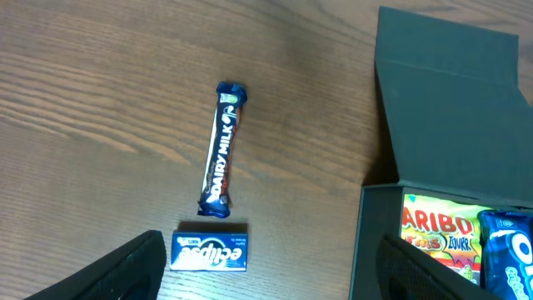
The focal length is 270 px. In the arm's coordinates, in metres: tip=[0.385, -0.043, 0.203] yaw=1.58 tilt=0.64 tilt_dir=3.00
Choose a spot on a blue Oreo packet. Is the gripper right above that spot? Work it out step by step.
Blue Oreo packet: at (505, 225)
Where the gripper would land: (245, 212)
Error right in the image ≈ 0.285 m
Error up in the image ≈ -0.011 m
Image right, in the arm's axes = (cos(yaw), sin(yaw)) = (cos(1.58), sin(1.58)) = (-0.009, 1.000)
Image up, in the arm's axes = (-sin(yaw), cos(yaw)) = (-1.000, -0.009)
Move = error right × image right + error up × image up = 0.285 × (-0.009, 1.000) + (-0.011) × (-1.000, -0.009) = (0.008, 0.285) m
Target = tip + move = (0.385, -0.043) + (0.008, 0.285) = (0.393, 0.242) m
Distance to move = √(0.008² + 0.285²) = 0.285 m
Lined up (within 0.02 m)? 0.285 ≥ 0.02, so no
